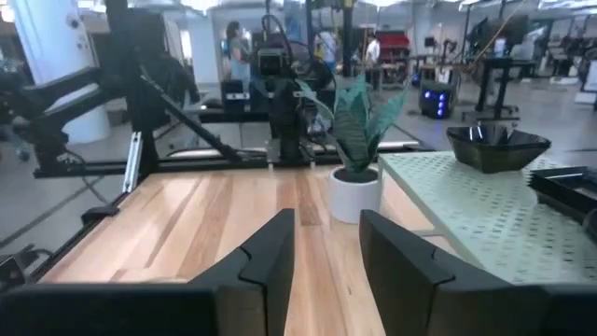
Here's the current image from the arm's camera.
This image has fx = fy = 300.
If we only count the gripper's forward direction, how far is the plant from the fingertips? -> About 34.9cm along the axis.
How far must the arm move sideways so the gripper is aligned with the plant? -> My estimate is 7.8cm to the right.
